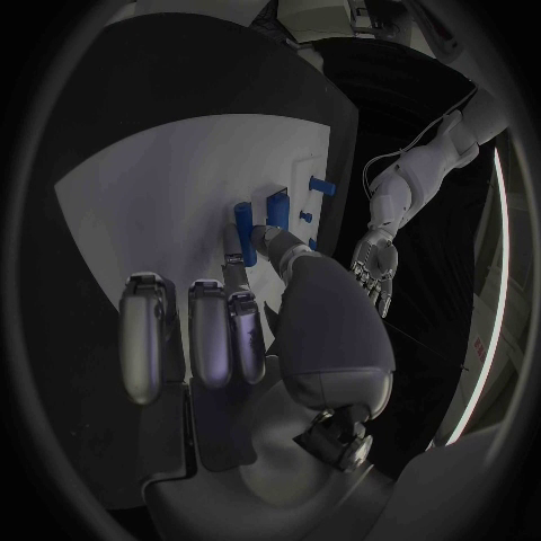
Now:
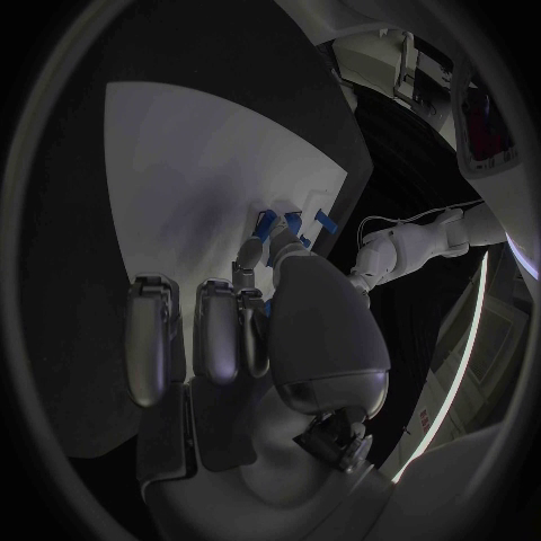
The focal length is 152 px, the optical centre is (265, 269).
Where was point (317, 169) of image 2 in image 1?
[292, 137]
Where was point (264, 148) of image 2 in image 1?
[219, 145]
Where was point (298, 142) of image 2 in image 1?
[256, 120]
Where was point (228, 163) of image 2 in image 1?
[185, 182]
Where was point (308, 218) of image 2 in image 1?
[300, 191]
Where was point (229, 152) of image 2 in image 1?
[182, 171]
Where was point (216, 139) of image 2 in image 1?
[164, 166]
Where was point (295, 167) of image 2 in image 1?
[264, 146]
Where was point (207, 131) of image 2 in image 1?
[152, 164]
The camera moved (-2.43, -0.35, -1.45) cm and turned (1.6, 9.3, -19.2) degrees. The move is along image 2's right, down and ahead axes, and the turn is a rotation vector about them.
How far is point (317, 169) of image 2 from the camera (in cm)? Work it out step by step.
Match in image 1: (292, 137)
Lens distortion: too large to triangulate
Depth ≈ 19.1 cm
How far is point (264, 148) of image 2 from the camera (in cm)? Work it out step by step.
Match in image 1: (219, 145)
Lens distortion: too large to triangulate
Depth ≈ 11.4 cm
